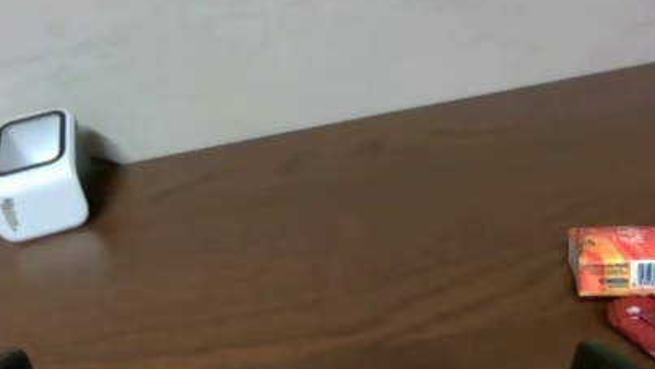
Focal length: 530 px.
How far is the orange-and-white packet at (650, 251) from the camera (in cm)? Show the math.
Actual size ~ 3.9 cm
Opposite edges: (647, 293), (652, 228)
Apparent size = sqrt((652 - 647)**2 + (293 - 228)**2) = 65 px
Distance = focal length * actual size / apparent size = 530 * 3.9 / 65 = 31.8 cm
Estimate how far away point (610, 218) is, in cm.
37.6
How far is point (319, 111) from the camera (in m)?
0.592
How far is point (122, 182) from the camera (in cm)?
57.4
